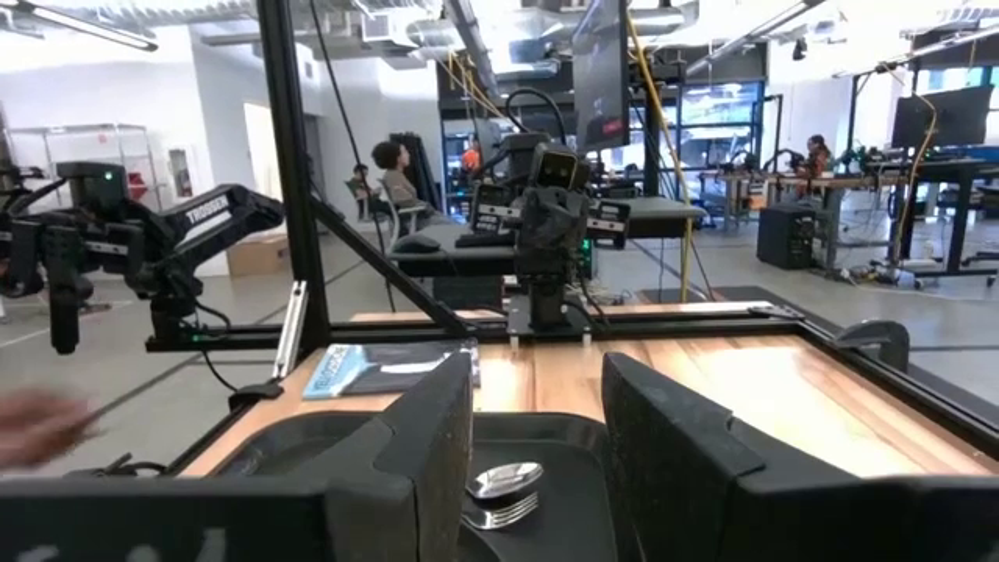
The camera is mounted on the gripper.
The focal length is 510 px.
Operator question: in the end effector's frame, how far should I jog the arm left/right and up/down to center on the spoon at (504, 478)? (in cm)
Left 0.4 cm, down 24.2 cm.

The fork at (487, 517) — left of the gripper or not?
Yes.

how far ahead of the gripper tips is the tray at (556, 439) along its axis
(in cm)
31.6 cm.

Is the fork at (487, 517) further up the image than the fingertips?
No.

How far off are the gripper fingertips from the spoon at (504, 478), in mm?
342 mm.

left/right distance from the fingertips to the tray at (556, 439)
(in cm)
Right 4.8 cm.

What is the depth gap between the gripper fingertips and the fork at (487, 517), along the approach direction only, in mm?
206 mm.

